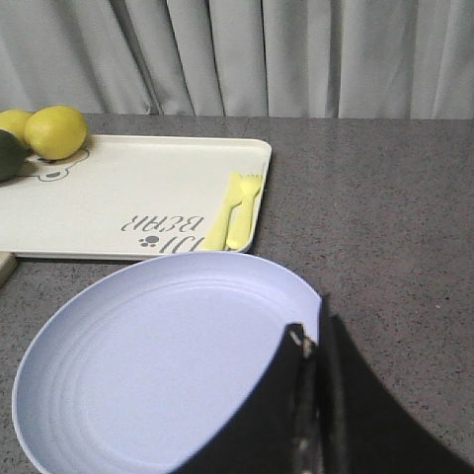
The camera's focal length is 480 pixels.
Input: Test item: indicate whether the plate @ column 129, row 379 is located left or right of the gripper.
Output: left
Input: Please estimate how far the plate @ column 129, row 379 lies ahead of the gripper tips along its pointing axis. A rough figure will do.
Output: 21 centimeters
